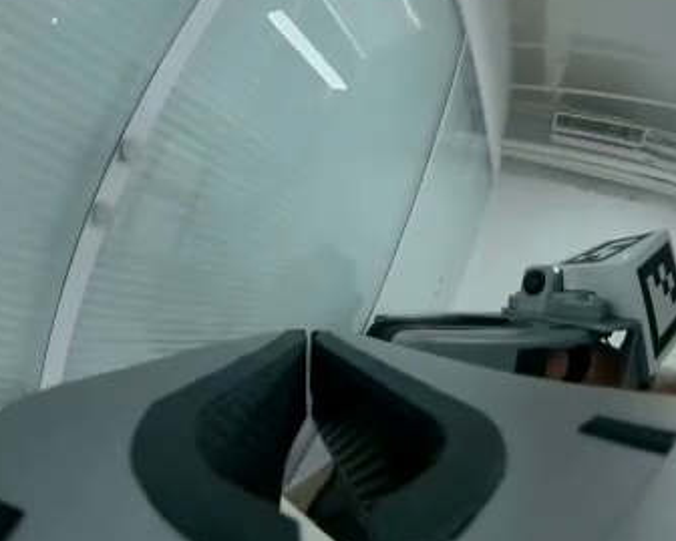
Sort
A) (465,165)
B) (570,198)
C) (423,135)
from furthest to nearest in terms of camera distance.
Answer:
(570,198) > (465,165) > (423,135)

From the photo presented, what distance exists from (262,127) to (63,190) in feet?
1.125

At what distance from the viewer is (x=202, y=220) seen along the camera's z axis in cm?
47.9

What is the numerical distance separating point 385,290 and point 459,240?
4.222ft

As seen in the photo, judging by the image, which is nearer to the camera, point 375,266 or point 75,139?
point 75,139

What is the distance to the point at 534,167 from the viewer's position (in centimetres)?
303.9

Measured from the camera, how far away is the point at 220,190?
1.580 ft

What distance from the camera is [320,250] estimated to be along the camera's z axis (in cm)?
80.8

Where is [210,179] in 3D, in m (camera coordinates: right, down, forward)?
(-0.212, -0.144, 0.457)

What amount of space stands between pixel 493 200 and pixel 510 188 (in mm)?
246

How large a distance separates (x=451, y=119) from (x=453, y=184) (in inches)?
17.03

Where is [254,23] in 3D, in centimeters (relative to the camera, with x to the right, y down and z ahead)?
(-13.5, -40.3, 37.9)

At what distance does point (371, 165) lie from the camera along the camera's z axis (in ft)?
2.782

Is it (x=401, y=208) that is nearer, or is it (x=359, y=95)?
(x=359, y=95)

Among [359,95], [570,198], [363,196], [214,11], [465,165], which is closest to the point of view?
[214,11]

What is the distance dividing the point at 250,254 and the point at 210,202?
15.8cm

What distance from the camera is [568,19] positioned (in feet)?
5.021

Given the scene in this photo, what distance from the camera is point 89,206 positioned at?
0.319 m

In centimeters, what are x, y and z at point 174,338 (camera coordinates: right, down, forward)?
(-30.3, 14.1, 53.7)

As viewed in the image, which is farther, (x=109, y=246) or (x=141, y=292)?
(x=141, y=292)

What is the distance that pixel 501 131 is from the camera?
2607mm

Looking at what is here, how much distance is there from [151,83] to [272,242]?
0.398m

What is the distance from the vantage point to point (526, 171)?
3.058 metres
